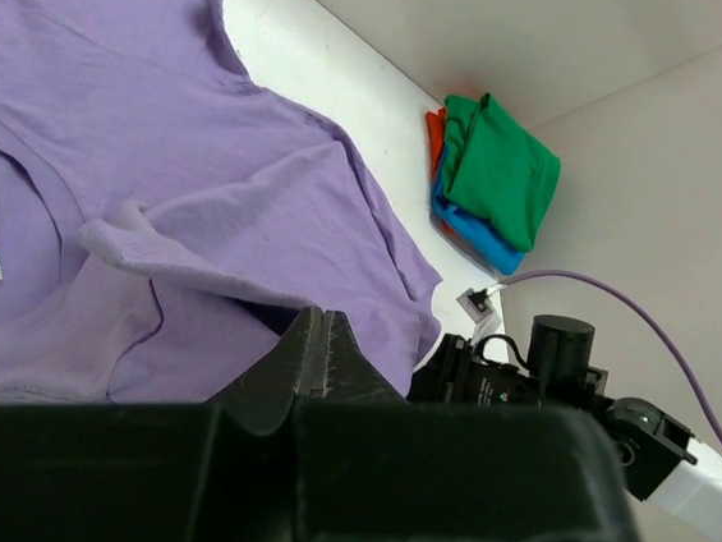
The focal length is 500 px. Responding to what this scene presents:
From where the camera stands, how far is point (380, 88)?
0.758 m

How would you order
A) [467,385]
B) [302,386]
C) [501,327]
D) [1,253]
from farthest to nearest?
[501,327] > [467,385] > [1,253] > [302,386]

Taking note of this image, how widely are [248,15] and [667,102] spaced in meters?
0.686

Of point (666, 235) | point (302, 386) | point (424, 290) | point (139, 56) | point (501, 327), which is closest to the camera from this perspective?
point (302, 386)

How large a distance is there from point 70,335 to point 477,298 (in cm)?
41.8

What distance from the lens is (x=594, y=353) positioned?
2.668 feet

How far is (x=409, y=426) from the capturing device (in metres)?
0.034

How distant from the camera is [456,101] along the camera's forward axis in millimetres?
822

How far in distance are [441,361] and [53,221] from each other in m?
0.392

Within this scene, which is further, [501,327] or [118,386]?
[501,327]

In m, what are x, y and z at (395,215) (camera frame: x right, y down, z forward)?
(0.047, -0.077, 0.694)

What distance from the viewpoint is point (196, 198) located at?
0.435 metres

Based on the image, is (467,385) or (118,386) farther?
(467,385)

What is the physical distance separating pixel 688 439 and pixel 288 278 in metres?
0.399

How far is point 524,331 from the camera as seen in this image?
2.947 ft

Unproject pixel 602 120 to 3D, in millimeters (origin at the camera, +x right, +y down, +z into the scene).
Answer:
(428, -266, 896)

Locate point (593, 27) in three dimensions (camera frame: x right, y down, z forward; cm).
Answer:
(34.8, -36.4, 75.2)

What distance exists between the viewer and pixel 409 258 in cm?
68.7

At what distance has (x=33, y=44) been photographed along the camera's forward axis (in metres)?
0.370

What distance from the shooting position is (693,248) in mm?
755

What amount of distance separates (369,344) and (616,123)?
2.075ft

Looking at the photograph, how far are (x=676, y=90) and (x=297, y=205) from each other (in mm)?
684
